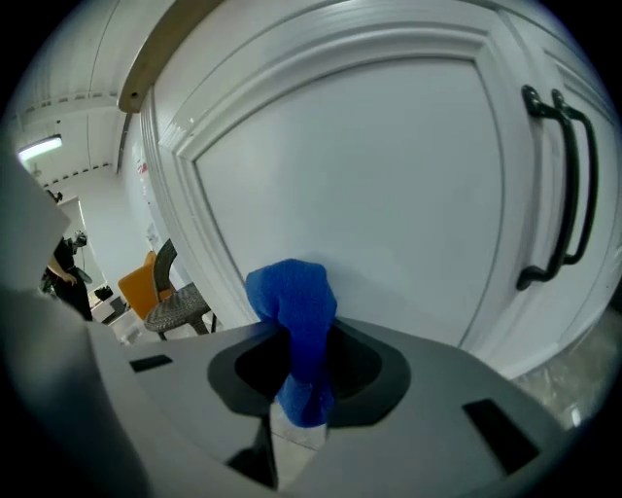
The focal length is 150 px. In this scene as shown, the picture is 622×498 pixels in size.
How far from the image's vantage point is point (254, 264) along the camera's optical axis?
11.1 centimetres

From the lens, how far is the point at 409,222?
2.58 inches

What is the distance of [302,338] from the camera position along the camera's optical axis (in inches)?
3.01

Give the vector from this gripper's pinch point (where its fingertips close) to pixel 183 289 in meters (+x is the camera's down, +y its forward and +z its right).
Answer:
(0.140, 0.398, -0.553)

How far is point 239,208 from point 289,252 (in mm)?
45

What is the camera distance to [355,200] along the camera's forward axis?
0.07m

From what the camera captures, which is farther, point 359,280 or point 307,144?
point 359,280

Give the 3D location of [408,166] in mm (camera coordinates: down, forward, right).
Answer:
(-36, 55, 44)

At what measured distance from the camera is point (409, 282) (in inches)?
3.12

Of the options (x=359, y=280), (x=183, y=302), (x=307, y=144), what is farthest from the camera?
(x=183, y=302)

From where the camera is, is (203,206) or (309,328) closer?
(309,328)

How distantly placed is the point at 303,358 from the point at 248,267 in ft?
0.26

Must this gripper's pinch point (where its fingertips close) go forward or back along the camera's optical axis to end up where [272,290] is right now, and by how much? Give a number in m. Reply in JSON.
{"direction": "back", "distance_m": 0.019}

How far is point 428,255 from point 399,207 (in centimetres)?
3.3

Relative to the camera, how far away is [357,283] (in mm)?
91

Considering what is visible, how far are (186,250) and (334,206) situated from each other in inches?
6.52

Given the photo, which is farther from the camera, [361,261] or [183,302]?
[183,302]

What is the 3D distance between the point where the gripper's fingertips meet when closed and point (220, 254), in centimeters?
8.7

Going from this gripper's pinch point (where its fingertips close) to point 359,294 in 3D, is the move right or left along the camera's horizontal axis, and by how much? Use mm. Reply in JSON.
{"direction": "right", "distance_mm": 39}

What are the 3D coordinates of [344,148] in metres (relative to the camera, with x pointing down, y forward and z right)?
(-0.045, 0.060, 0.015)

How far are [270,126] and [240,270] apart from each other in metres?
0.11

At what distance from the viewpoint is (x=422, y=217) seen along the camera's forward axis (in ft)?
0.20

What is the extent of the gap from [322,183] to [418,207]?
49 millimetres

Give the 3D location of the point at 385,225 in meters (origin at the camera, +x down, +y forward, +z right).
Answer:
(-0.010, 0.070, 0.038)

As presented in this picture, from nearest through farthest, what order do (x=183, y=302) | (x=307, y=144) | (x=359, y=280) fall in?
(x=307, y=144) < (x=359, y=280) < (x=183, y=302)

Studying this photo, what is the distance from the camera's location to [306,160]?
0.07m

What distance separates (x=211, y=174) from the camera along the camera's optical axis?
8.7 cm
